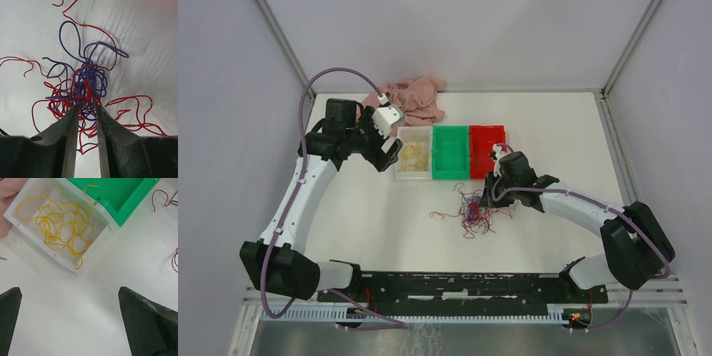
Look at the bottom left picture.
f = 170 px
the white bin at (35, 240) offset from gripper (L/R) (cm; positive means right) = -6.2
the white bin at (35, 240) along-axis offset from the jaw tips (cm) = 15.4
